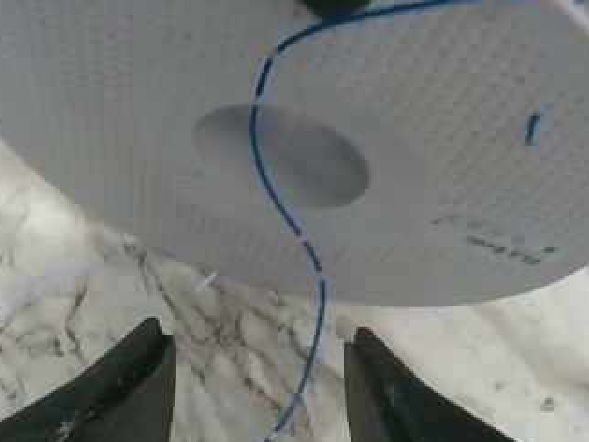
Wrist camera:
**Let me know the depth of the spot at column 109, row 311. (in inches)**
11.3

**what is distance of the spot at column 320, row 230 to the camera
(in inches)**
9.5

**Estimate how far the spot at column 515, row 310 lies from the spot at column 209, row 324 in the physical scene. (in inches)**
5.7

